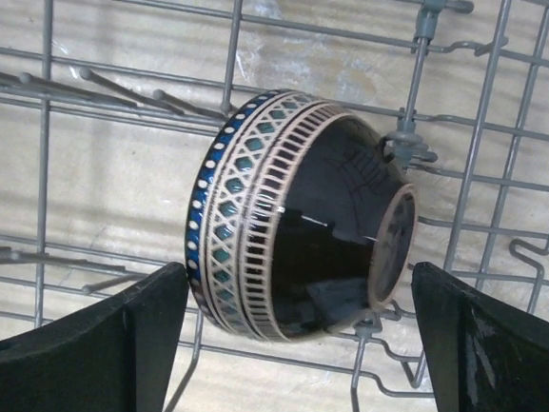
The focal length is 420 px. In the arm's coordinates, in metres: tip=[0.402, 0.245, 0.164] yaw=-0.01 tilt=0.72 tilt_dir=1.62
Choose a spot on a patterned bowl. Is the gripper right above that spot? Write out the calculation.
Patterned bowl: at (303, 208)
Spot straight below the gripper: (300, 269)
Error right in the picture ≈ 0.002 m
Error up in the picture ≈ 0.023 m
Picture right, in the arm's axes = (cos(yaw), sin(yaw)) = (cos(-0.01), sin(-0.01)) = (1.000, -0.010)
Picture up, in the arm's axes = (-sin(yaw), cos(yaw)) = (0.010, 1.000)
Move = error right * picture right + error up * picture up = 0.002 * (1.000, -0.010) + 0.023 * (0.010, 1.000) = (0.002, 0.023) m
New position = tip + move = (0.402, 0.245) + (0.002, 0.023) = (0.404, 0.268) m
Length of the move = sqrt(0.002^2 + 0.023^2) = 0.023 m
Lined up (within 0.02 m)? 0.023 >= 0.02, so no
